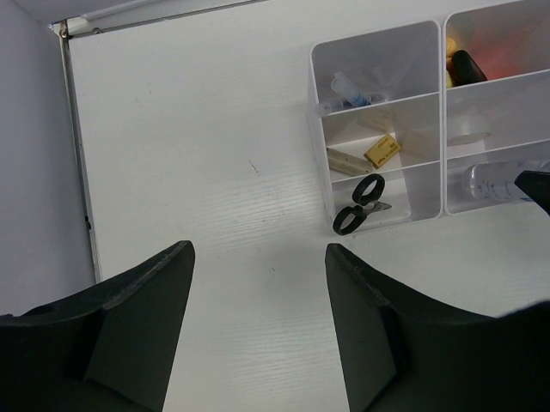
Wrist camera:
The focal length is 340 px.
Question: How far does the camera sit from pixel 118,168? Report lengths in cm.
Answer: The camera is 38.7 centimetres from pixel 118,168.

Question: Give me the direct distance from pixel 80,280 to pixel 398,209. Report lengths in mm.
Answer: They're about 370 millimetres apart.

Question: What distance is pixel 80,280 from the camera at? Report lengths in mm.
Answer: 388 millimetres.

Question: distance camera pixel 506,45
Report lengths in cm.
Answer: About 29.6 centimetres from the camera.

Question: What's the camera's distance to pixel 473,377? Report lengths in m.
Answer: Close to 0.048 metres.

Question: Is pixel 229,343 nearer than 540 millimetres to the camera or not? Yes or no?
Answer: yes

